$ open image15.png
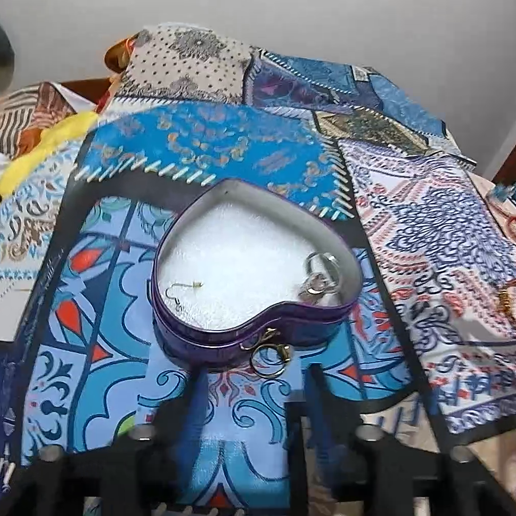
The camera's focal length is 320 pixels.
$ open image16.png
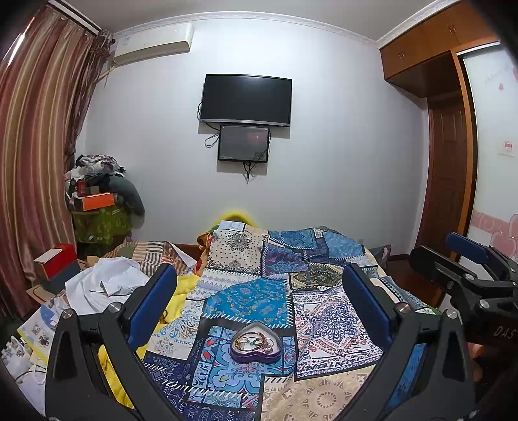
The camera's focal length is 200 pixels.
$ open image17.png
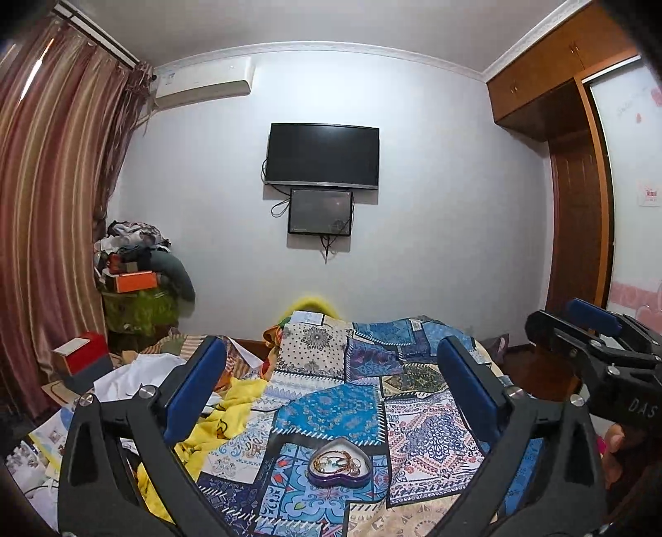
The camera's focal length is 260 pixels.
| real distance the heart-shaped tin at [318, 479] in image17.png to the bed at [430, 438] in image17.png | 20.4 centimetres |
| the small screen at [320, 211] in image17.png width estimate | 39.1 centimetres |
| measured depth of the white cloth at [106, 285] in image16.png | 56.3 centimetres |
